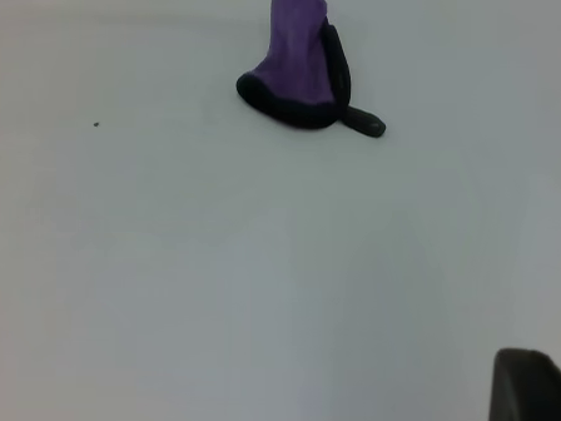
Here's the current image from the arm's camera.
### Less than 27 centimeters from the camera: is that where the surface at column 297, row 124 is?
No

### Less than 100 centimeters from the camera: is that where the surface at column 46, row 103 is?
Yes

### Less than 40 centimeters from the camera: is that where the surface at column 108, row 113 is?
No

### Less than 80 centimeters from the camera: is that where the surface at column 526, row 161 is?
Yes

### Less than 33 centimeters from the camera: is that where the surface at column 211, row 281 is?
No

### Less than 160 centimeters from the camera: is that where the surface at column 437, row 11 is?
Yes

